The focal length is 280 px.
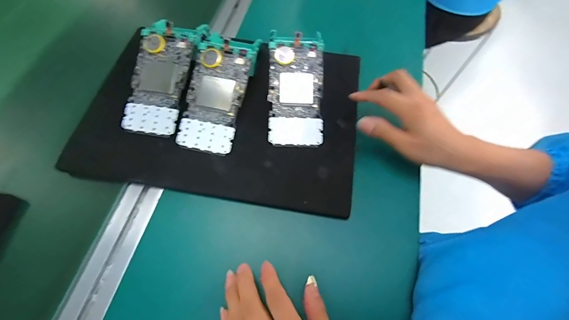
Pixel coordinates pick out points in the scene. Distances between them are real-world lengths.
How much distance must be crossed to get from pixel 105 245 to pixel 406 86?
0.381 m

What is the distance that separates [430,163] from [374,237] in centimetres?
10.5

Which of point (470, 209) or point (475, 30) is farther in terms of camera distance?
point (475, 30)

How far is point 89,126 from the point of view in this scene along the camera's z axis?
345 mm

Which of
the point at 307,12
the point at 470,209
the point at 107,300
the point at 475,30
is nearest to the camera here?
the point at 107,300

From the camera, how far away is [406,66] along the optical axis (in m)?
0.678

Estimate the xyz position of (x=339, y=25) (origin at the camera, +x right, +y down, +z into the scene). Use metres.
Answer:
(0.135, -0.333, 0.691)

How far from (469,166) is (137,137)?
0.385m

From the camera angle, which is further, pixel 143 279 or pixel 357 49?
pixel 357 49

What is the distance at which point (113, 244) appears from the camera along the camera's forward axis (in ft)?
1.012

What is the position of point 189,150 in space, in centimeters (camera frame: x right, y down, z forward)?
(-11.4, -1.2, 33.5)

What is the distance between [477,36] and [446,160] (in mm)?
901

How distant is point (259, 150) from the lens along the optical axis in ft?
1.107

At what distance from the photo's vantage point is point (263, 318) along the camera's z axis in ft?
0.735

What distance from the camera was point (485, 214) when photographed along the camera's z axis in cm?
53.4

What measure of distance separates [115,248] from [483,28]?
1209 millimetres

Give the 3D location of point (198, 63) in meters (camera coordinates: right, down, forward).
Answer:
(-0.108, -0.122, 0.349)

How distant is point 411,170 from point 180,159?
276 millimetres

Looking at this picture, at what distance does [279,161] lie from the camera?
33.4cm

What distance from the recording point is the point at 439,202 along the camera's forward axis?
56.8 cm

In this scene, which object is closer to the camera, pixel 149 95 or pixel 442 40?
pixel 149 95

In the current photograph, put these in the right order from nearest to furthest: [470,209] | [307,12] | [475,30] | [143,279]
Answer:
[143,279]
[470,209]
[307,12]
[475,30]

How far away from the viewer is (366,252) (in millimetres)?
319
